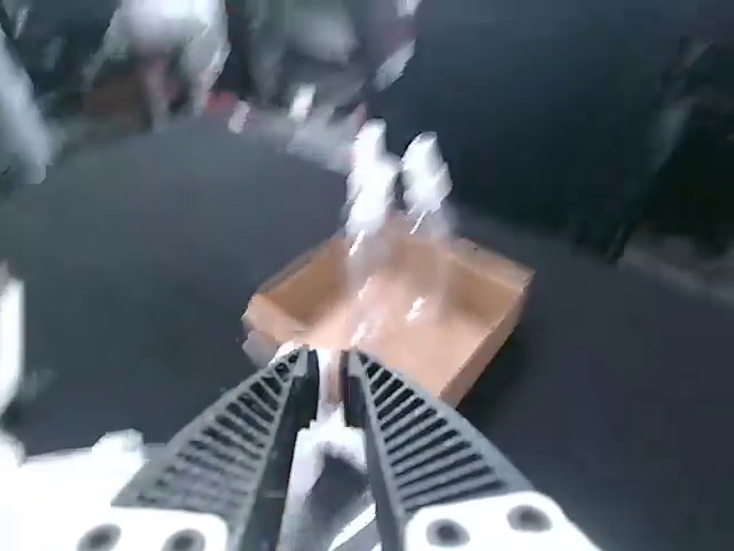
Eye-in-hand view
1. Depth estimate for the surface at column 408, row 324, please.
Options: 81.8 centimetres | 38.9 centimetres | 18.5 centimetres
38.9 centimetres
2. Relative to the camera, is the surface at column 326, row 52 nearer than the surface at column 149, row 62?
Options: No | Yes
No
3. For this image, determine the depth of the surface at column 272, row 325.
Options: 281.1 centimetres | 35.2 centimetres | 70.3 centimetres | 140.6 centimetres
35.2 centimetres
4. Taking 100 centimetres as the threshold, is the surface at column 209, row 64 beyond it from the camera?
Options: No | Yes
Yes
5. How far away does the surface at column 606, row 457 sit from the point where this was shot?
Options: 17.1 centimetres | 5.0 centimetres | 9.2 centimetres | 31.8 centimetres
31.8 centimetres
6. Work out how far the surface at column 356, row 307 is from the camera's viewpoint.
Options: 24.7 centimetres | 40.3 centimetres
40.3 centimetres
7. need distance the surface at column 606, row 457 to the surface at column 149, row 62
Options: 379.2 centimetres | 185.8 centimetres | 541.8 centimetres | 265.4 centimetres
185.8 centimetres
